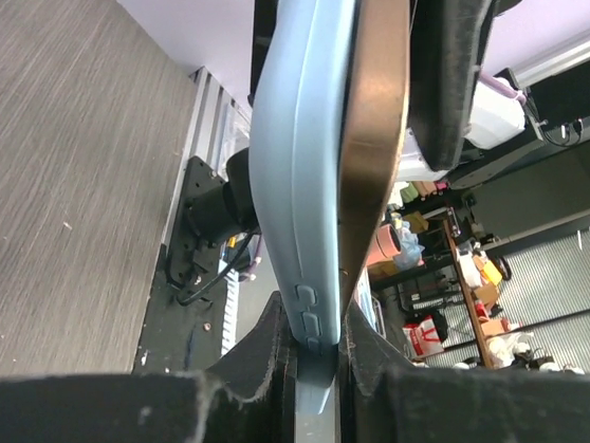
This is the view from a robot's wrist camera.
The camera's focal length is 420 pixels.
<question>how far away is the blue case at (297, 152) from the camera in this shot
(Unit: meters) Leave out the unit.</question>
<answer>0.061</answer>
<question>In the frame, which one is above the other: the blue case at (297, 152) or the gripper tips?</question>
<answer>the blue case at (297, 152)</answer>
